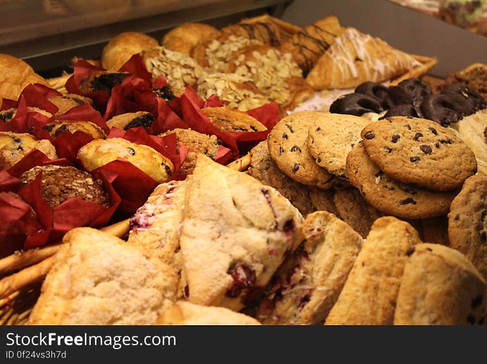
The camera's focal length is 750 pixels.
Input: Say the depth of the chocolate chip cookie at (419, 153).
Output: 0.596 meters
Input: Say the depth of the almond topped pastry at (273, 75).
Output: 0.969 meters
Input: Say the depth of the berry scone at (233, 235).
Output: 0.530 meters
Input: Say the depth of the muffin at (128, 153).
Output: 0.643 meters
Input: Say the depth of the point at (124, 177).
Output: 0.633 meters
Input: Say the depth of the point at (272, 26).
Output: 1.099 meters
